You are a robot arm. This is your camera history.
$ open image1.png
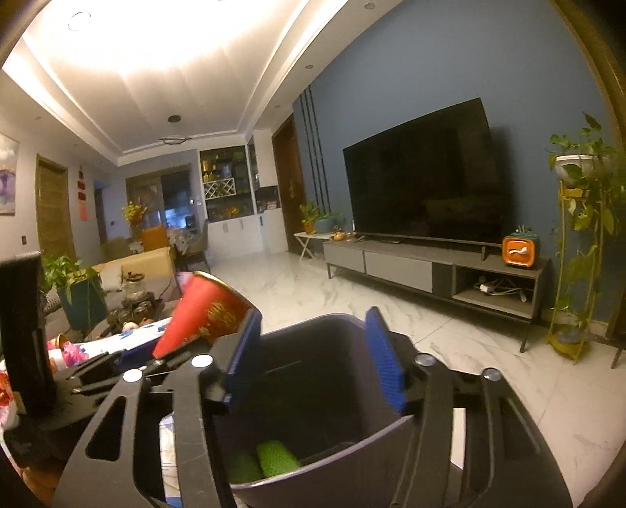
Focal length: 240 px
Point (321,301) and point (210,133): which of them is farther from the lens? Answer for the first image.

The farther one is point (210,133).

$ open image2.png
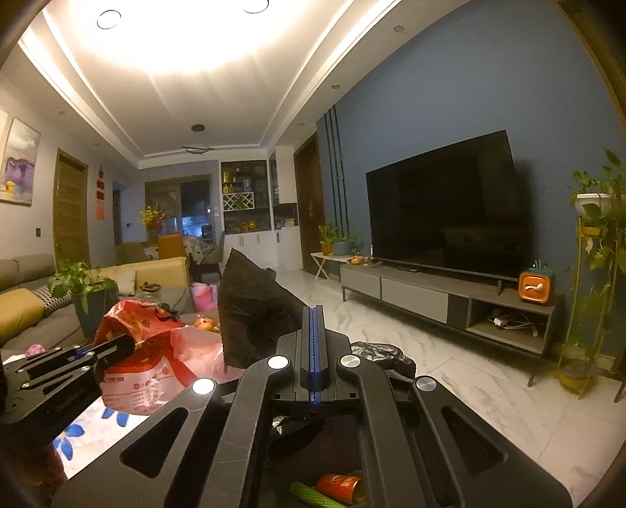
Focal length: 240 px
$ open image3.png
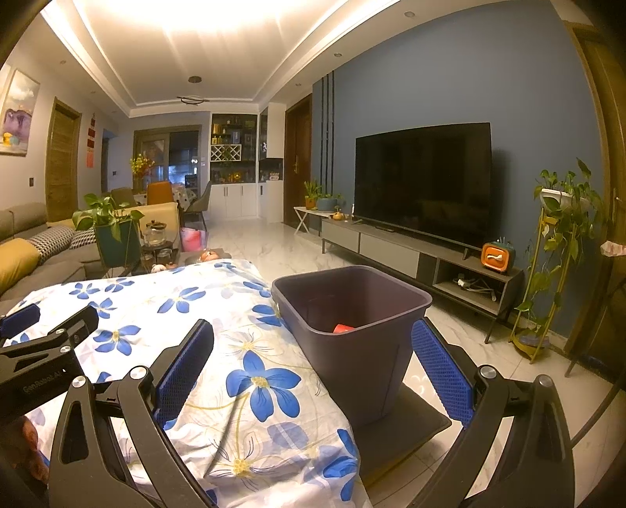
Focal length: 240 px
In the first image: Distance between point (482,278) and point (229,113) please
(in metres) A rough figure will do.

About 4.3 meters.

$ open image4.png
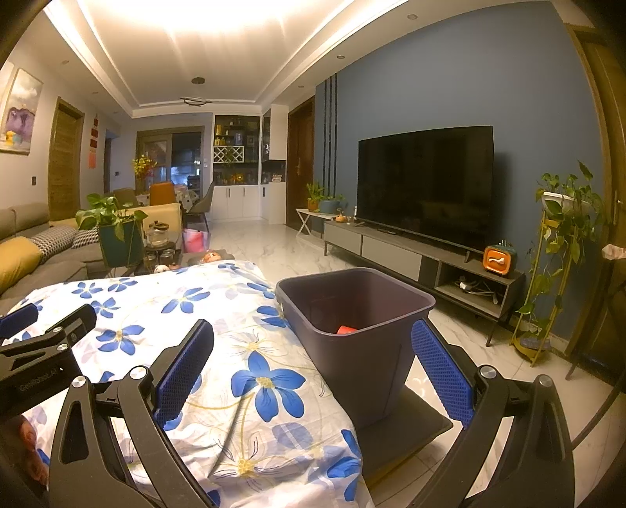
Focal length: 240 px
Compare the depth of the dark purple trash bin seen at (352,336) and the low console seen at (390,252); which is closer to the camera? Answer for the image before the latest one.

Going with the dark purple trash bin.

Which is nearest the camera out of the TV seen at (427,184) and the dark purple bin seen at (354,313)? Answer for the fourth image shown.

I'd say the dark purple bin.

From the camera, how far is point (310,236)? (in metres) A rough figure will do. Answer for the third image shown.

Depth: 3.4 meters.

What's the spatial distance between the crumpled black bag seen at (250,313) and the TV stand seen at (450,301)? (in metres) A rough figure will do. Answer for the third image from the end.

Best guess: 1.4 meters.

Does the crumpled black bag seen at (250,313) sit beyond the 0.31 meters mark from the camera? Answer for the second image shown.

Nope.

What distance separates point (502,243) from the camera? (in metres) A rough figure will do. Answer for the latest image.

Estimated at 1.1 meters.

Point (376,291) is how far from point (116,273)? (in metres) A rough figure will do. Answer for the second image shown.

About 2.4 meters apart.

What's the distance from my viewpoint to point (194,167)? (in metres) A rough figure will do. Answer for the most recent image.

4.3 meters from the camera.

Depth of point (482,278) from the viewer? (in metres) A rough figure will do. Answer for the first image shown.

1.1 meters, roughly.

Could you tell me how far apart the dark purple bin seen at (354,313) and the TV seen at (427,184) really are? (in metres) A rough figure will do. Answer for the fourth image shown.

I'd say 1.5 meters.

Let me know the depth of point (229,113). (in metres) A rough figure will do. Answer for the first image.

Roughly 3.5 meters.

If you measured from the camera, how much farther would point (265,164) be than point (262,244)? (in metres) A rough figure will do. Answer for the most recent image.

Point (265,164) is farther by 1.6 meters.

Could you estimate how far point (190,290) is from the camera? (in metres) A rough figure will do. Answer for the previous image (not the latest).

Somewhere near 0.4 meters.

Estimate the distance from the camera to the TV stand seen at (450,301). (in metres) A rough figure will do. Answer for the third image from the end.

Its depth is about 1.2 meters.

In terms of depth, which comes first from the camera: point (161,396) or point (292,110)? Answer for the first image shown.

I'd say point (161,396).

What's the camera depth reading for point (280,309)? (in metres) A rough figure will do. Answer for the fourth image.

The depth is 0.4 meters.

